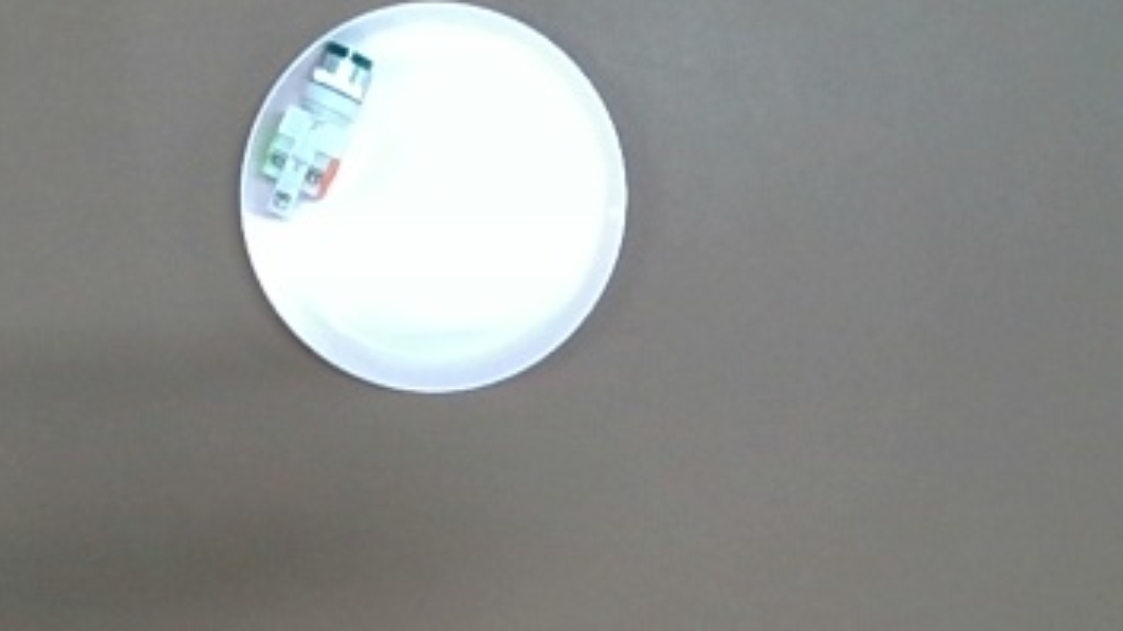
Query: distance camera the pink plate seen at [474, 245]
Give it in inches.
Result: Maybe 23.8in.
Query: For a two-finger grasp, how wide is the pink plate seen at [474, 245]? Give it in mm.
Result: The pink plate seen at [474, 245]: about 185mm.
